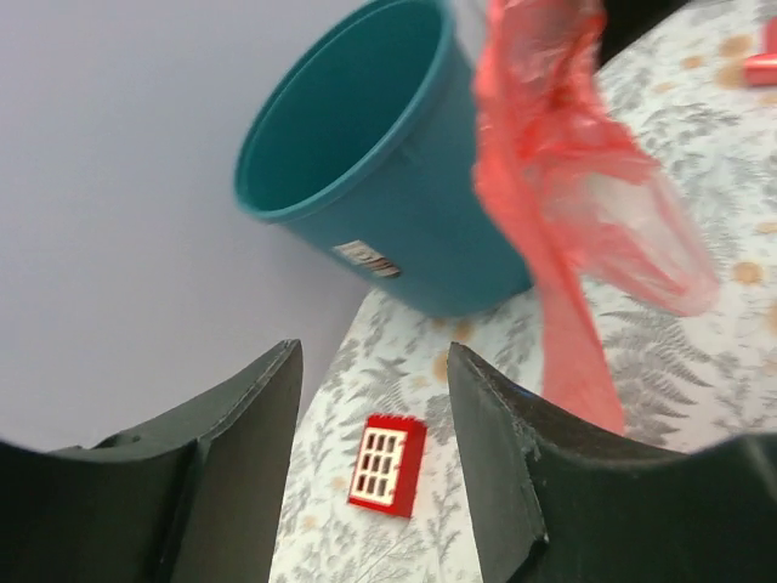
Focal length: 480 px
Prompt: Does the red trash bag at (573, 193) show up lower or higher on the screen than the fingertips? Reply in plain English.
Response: In the image, the red trash bag at (573, 193) appears higher than the fingertips.

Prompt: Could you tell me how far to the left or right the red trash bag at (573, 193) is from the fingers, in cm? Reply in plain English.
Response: The sideways correction needed to align the end effector with the red trash bag is 8 centimeters to the right.

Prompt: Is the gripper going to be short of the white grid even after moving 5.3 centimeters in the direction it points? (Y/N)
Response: Y

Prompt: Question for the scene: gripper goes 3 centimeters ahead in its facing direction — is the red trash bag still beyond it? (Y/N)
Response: Y

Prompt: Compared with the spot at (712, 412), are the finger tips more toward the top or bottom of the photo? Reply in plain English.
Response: The finger tips are closer to the top edge than the spot at (712, 412).

